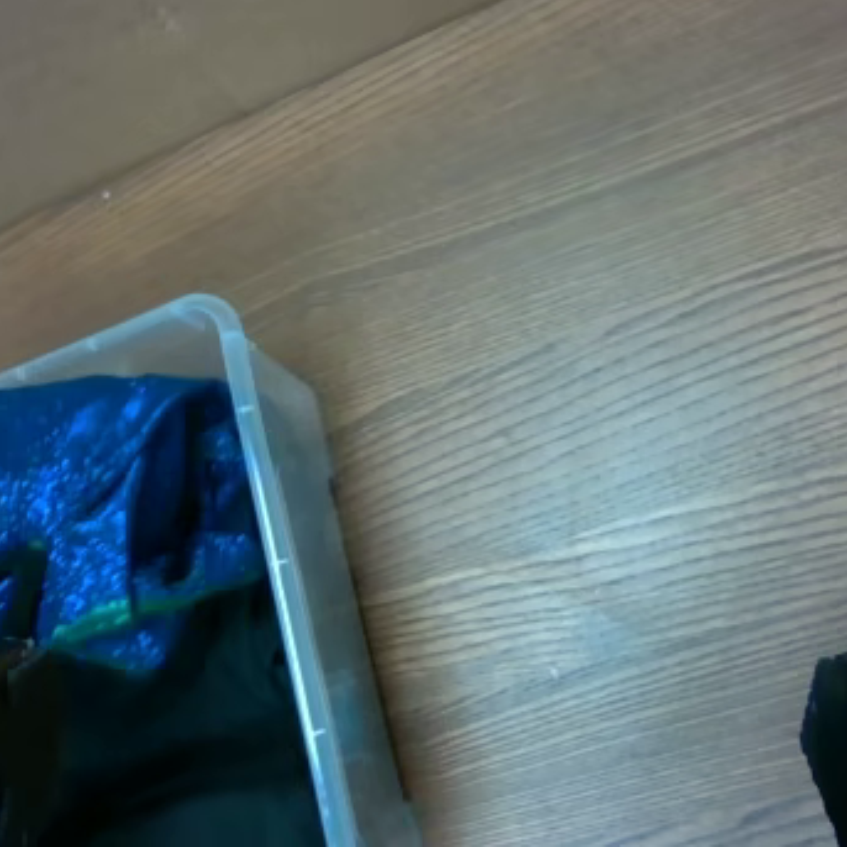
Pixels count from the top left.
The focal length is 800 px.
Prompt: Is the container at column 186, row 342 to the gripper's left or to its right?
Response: Left.

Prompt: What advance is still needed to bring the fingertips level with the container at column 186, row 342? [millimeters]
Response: 353 mm.

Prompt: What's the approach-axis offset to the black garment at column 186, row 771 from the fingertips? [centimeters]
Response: 22.0 cm.

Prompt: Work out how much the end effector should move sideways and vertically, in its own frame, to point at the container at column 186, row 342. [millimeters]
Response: Left by 143 mm / down by 87 mm.

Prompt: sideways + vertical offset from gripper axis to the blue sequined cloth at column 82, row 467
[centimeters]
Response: Left by 18.6 cm / down by 13.4 cm.

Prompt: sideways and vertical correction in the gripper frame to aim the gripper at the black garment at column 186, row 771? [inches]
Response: Left by 5.1 in / down by 10.7 in.

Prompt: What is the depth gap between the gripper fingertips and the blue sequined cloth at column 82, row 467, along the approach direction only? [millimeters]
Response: 291 mm.

